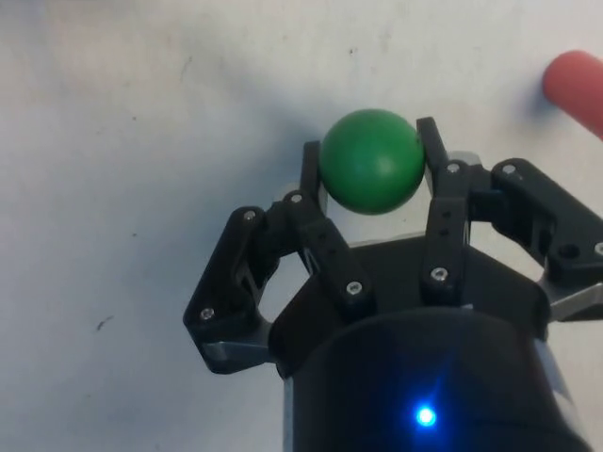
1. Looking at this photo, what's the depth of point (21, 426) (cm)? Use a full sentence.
Point (21, 426) lies at roughly 40.7 centimeters from the camera.
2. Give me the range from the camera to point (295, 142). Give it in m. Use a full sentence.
Along the camera's viewing axis, point (295, 142) is 0.305 meters out.
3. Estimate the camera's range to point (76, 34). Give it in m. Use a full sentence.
From where the picture was taken, point (76, 34) is about 0.264 meters away.
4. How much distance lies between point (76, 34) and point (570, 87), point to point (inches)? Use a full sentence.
A string stretched from point (76, 34) to point (570, 87) would measure 9.2 inches.
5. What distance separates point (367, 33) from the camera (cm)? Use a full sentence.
Measured from the camera, point (367, 33) is 27.7 centimeters away.
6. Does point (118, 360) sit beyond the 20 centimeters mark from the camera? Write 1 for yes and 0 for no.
1
